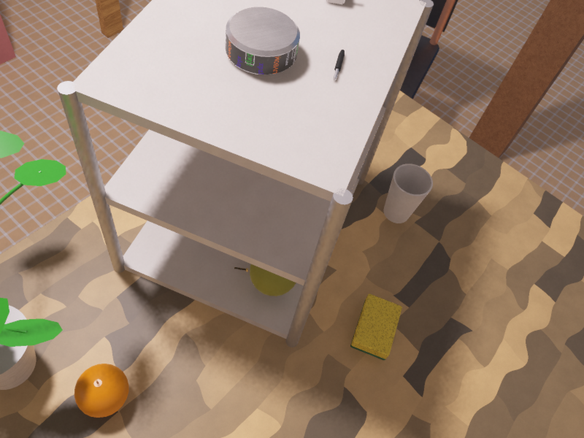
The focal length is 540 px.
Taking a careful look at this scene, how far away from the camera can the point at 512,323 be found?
94.1 centimetres

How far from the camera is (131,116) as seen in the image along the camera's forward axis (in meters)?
0.567

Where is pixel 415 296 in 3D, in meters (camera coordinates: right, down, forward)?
(0.217, 0.135, 0.946)

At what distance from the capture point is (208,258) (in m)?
0.917

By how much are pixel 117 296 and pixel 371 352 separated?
1.375ft

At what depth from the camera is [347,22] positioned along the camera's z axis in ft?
2.274

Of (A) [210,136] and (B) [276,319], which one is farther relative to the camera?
(B) [276,319]

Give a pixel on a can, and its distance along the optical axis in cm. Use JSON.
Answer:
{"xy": [262, 41], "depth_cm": 59.9}

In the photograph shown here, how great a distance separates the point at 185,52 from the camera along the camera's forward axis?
0.624 m

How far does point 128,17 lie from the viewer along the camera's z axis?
97.78 inches

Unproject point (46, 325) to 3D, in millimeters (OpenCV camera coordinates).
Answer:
(-306, 133, 671)

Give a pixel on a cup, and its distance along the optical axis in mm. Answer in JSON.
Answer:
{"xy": [404, 201], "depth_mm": 957}

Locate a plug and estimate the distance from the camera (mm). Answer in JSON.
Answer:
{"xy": [339, 63], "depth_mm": 636}

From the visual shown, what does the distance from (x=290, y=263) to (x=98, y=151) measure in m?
1.550

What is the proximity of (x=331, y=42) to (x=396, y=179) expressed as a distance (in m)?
0.381

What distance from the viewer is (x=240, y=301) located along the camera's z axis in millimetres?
881

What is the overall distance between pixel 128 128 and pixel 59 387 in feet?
4.906

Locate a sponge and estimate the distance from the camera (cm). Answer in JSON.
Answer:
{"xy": [376, 327], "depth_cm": 87.5}

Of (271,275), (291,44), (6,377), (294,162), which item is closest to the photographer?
(294,162)

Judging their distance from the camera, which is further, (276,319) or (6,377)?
(276,319)

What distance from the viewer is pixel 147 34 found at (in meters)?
0.633
